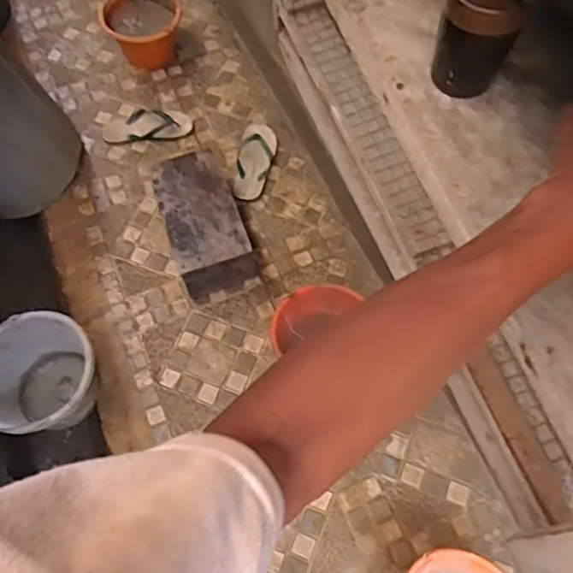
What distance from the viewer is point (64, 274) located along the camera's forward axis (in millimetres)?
1587

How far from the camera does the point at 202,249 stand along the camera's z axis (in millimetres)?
1453

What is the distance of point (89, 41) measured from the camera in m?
1.851

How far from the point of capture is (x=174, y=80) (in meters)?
1.823

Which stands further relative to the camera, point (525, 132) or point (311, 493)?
point (525, 132)

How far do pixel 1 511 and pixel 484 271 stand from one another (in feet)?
0.881

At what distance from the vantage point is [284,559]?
1.304 metres

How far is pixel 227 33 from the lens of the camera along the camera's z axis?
189.0 cm

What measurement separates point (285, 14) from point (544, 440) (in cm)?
45.1

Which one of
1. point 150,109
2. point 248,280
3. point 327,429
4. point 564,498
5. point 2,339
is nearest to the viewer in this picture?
point 327,429

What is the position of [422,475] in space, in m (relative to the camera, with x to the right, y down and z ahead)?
(0.301, 0.419, 1.359)

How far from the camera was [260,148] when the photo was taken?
1694 mm

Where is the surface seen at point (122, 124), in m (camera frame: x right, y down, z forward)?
(-0.460, -0.455, 1.718)

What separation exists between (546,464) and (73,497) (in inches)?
13.33

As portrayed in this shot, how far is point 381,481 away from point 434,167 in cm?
102.3

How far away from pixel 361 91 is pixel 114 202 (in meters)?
1.216

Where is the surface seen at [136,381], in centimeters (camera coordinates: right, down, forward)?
(-36.0, 22.7, 146.8)

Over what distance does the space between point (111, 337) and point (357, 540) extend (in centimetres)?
75.0

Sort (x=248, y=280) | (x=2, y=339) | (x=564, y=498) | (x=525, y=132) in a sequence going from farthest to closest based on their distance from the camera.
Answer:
(x=248, y=280) → (x=2, y=339) → (x=525, y=132) → (x=564, y=498)

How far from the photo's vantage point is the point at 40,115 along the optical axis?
1.473 meters

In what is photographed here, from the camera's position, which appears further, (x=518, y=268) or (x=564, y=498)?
(x=564, y=498)

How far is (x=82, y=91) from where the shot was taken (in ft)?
5.910

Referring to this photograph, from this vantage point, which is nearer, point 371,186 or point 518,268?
point 518,268
